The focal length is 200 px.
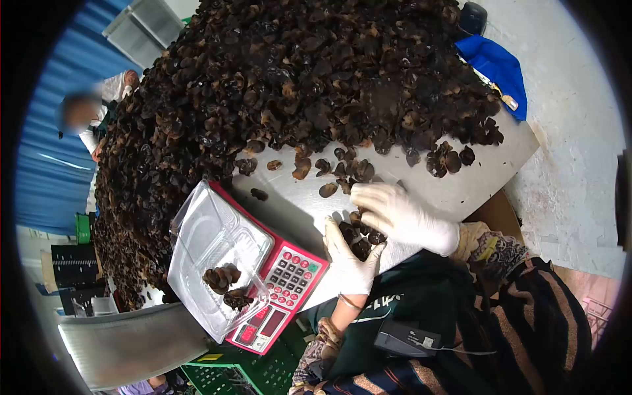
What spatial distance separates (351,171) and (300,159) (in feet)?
0.36

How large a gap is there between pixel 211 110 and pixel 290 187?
0.26 m

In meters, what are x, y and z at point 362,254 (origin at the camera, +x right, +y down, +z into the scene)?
(0.072, 0.097, 0.353)

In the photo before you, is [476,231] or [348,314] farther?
[348,314]

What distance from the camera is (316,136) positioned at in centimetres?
40.7

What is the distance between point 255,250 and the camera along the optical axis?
1.032ft

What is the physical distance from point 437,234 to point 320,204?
23.0 centimetres

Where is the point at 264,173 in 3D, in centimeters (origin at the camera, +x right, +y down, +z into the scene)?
(-13.3, -6.2, 44.9)

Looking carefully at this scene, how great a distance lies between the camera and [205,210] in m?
0.36

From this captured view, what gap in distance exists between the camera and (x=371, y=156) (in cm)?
38.5

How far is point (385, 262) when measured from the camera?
0.36 meters

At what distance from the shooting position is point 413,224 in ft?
0.93

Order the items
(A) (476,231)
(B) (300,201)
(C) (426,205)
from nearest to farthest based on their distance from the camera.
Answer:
(A) (476,231), (C) (426,205), (B) (300,201)

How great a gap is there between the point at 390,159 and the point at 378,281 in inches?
10.06

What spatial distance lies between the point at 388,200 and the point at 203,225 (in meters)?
0.35

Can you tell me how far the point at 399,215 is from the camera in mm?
288

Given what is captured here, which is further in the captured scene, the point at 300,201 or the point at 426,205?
the point at 300,201

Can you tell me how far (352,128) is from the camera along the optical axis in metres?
0.37

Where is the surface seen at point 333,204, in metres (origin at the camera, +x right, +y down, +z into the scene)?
(0.022, 0.008, 0.399)

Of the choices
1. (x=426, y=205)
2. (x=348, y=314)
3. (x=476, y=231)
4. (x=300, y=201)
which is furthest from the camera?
(x=300, y=201)

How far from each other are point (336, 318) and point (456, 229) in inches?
10.12

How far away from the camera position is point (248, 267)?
313 mm
